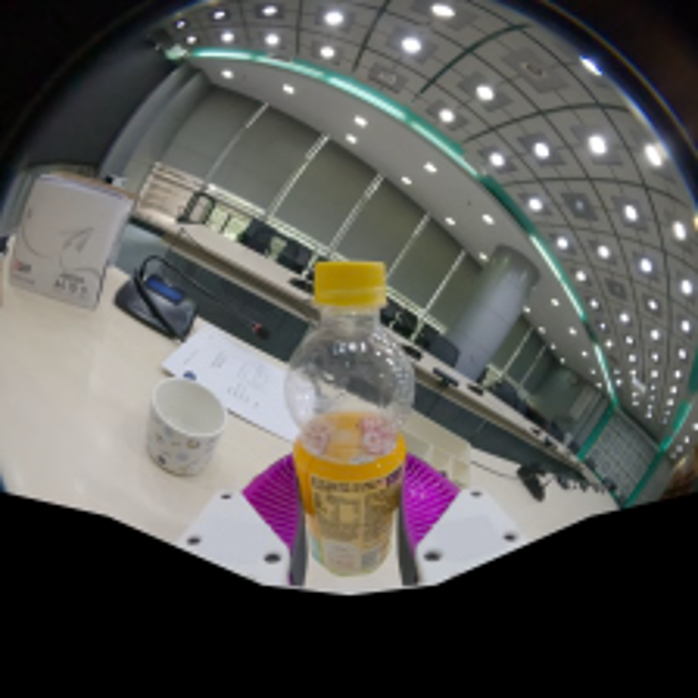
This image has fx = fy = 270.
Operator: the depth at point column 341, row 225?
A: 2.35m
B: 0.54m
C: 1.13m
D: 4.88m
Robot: D: 4.88m
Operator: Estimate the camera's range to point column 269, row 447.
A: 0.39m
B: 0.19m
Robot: A: 0.39m
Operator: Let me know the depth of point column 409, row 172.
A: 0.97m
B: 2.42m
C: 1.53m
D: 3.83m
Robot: D: 3.83m
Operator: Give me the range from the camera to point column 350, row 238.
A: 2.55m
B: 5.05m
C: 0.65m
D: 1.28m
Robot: B: 5.05m
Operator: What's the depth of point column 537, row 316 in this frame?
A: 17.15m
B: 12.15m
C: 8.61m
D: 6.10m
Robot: D: 6.10m
